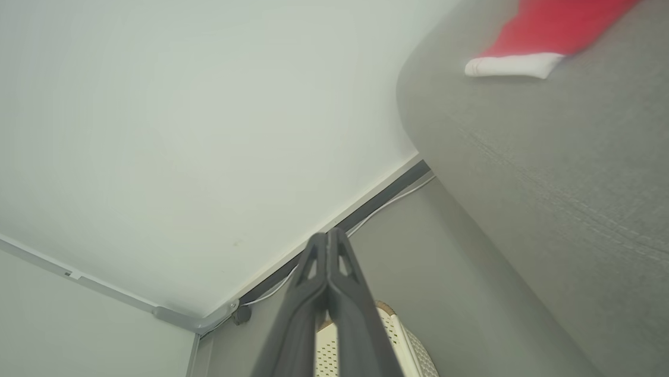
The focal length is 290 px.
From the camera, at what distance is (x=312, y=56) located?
64.4cm

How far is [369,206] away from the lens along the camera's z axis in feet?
2.868

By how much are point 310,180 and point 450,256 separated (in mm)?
400

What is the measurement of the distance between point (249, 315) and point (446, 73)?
0.939 metres

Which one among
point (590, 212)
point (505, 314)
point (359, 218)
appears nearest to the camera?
point (590, 212)

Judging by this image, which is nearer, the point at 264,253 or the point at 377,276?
the point at 377,276

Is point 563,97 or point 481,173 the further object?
point 481,173

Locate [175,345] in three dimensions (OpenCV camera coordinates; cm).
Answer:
(-53.0, 52.0, 90.7)

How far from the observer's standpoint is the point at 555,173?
0.214 m

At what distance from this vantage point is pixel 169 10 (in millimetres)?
558

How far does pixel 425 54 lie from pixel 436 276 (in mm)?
422

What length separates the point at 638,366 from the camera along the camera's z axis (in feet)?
0.614

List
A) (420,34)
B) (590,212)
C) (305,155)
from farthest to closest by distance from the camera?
(305,155)
(420,34)
(590,212)

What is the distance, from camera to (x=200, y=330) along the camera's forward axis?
3.237 ft

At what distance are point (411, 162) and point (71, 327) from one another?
1.018 meters

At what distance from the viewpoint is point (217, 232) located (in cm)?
84.5

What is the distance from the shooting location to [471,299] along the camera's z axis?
0.535 m

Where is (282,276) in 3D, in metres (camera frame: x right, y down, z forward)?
(-0.178, 0.298, 0.967)

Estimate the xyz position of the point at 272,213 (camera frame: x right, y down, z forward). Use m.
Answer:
(-0.181, 0.073, 0.840)

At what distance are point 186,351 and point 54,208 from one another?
58.5 centimetres

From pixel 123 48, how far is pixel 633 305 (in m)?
0.798

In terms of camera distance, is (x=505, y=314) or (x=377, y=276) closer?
(x=505, y=314)

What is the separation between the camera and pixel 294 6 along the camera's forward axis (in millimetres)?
590
